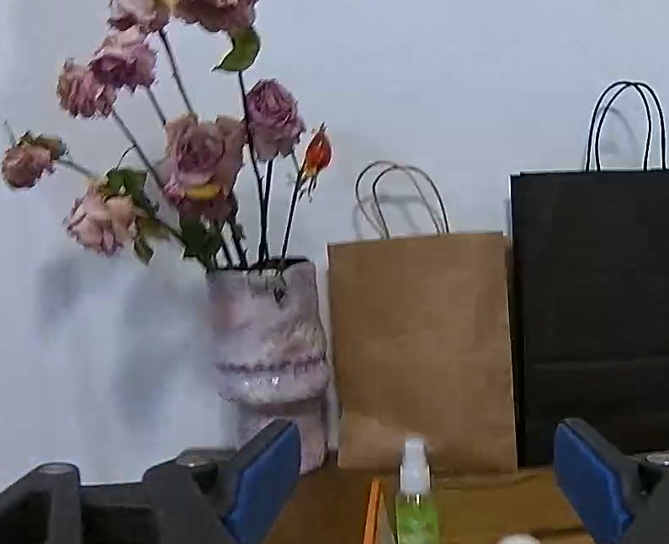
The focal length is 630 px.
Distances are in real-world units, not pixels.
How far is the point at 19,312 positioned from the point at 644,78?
36.62 inches

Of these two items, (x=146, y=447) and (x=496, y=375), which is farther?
(x=146, y=447)

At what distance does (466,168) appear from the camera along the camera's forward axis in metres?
0.729

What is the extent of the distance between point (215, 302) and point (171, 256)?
163 mm

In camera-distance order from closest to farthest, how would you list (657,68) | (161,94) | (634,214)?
(634,214)
(657,68)
(161,94)

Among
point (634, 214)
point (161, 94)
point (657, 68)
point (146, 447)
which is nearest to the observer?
point (634, 214)

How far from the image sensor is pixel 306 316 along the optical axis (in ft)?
2.270

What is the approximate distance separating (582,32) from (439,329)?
1.308 ft

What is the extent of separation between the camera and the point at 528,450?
25.27 inches

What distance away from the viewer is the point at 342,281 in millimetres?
736

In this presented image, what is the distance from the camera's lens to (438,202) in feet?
2.425

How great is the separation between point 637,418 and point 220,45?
2.216 feet

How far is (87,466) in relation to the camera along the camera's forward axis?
2.923ft

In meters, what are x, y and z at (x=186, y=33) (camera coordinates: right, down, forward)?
(-0.203, -0.312, 0.777)

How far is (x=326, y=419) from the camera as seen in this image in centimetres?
76.1

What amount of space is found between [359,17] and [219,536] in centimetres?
74.1

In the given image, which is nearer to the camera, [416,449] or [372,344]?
[416,449]

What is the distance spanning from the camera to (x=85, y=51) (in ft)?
2.661

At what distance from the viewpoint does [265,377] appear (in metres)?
0.674

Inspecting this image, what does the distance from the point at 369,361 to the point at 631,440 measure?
0.310 meters

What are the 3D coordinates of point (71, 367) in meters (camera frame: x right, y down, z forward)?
(-0.395, 0.139, 0.873)

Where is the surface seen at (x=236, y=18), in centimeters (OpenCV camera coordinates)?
(-8.3, -20.0, 47.2)
